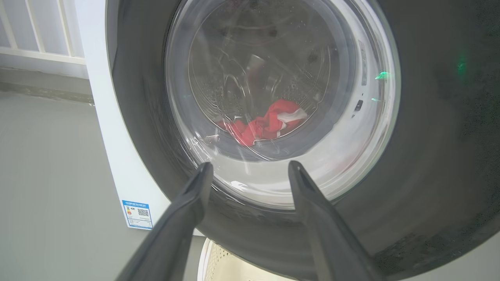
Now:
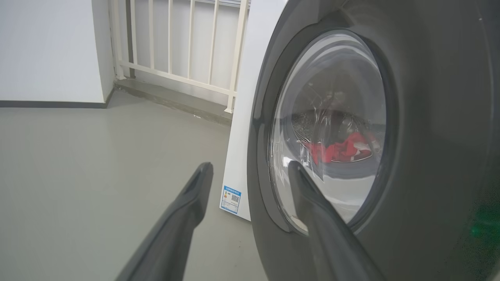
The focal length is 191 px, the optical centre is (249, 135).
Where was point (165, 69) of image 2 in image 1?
[34, 47]
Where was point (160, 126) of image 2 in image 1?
[38, 128]
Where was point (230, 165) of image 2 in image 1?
[120, 174]
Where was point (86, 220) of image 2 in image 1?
out of view
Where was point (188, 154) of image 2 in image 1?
[80, 160]
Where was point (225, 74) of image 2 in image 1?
hidden
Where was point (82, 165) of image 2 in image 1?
out of view
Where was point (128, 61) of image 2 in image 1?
out of view
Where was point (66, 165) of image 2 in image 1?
out of view
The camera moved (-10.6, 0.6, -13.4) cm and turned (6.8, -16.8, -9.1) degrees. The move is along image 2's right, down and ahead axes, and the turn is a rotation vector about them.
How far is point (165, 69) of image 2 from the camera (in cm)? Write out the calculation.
Match in image 1: (34, 47)
Lens distortion: too large to triangulate
Estimated depth ~ 134.8 cm
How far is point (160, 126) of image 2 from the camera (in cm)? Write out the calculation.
Match in image 1: (38, 128)
Lens distortion: too large to triangulate
Estimated depth ~ 118.2 cm
